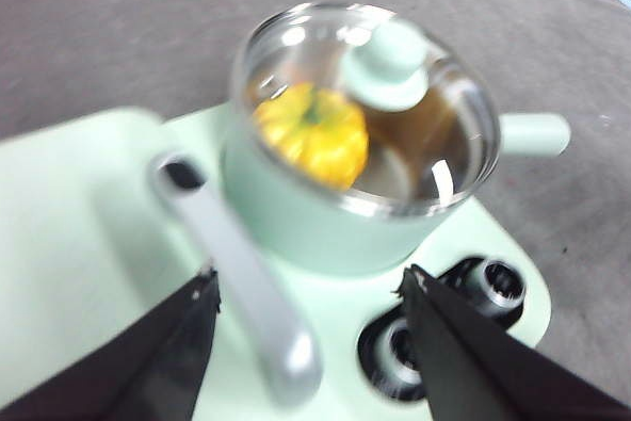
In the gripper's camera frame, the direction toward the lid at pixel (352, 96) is up.
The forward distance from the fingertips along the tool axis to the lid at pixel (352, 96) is 0.155 m.
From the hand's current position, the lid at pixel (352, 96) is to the right.
